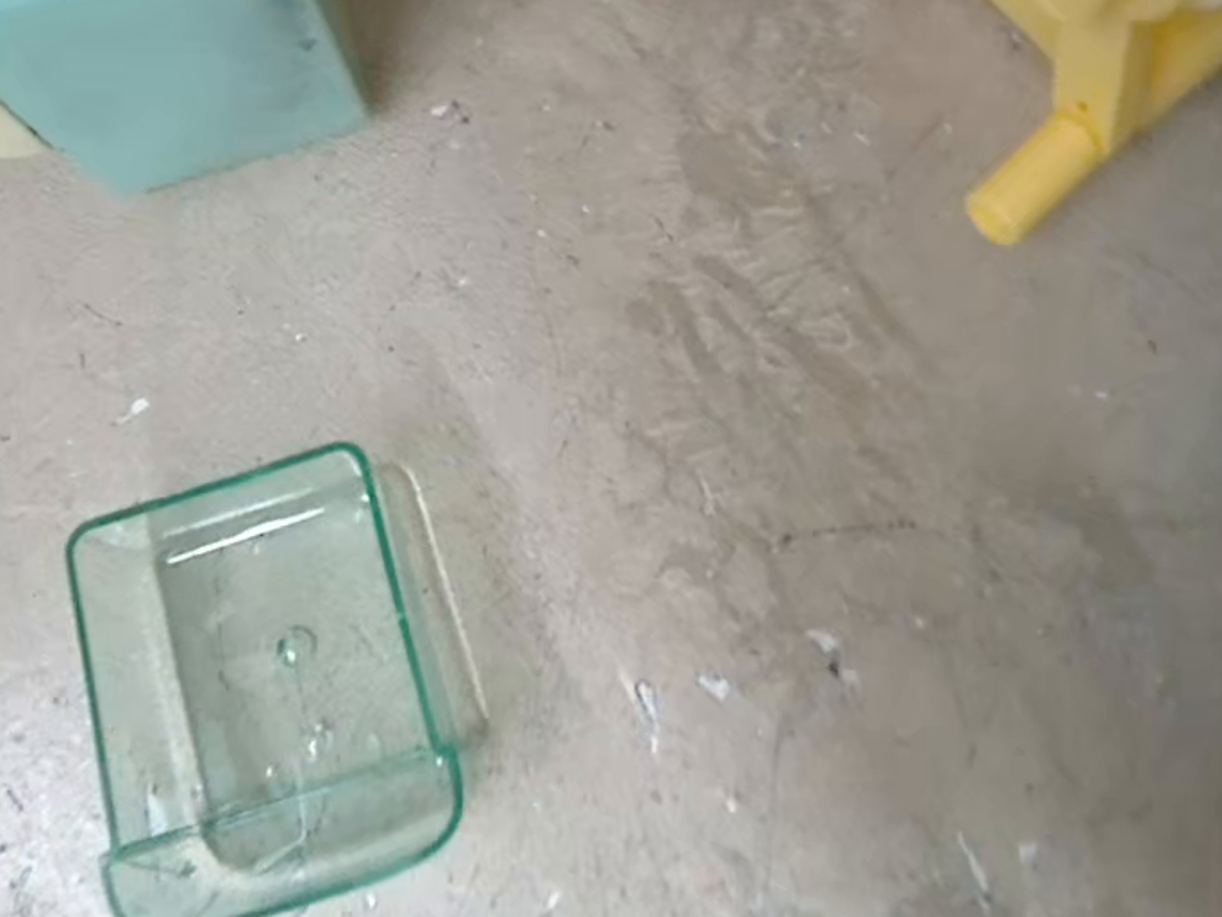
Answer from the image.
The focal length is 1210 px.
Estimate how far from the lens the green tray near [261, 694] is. Approx. 214 millimetres.
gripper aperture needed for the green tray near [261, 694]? Approx. 67 millimetres.
